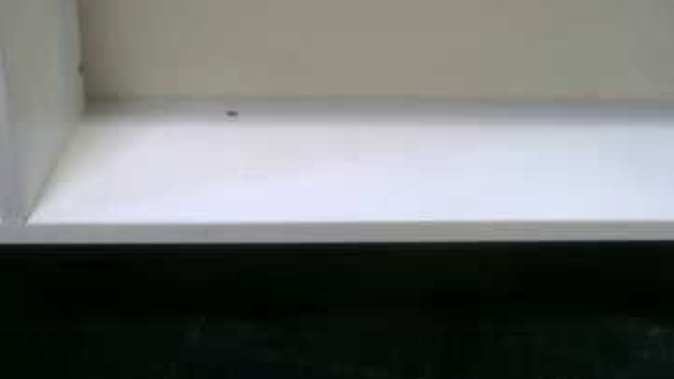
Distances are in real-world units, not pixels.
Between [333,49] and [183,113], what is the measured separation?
12.2cm

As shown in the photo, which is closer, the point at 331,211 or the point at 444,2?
the point at 331,211

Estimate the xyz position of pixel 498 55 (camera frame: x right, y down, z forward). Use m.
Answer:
(0.119, -0.102, 0.492)

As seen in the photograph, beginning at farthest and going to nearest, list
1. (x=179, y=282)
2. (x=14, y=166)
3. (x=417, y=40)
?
1. (x=417, y=40)
2. (x=179, y=282)
3. (x=14, y=166)

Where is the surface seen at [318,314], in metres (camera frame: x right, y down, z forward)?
(-0.013, 0.082, 0.404)

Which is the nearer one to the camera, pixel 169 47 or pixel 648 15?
pixel 169 47

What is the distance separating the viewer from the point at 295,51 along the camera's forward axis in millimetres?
461

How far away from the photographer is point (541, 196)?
354mm

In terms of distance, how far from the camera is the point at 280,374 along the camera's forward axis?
349 millimetres

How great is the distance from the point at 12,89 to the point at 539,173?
294 mm

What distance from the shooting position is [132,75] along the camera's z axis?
0.445 metres

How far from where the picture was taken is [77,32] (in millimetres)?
407

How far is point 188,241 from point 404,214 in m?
0.109

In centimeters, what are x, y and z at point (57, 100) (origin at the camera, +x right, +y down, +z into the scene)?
(-16.4, -5.3, 34.1)

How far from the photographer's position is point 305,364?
14.10 inches

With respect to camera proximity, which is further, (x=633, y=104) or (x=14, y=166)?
(x=633, y=104)

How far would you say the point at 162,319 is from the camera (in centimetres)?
38.1

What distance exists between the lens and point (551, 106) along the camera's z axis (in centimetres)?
50.8

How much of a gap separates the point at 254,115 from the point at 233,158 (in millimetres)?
79

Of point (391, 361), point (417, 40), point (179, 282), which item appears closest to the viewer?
point (391, 361)

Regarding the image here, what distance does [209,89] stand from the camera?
1.511 feet

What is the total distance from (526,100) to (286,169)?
0.244 meters

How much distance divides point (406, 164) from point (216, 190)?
0.119 m
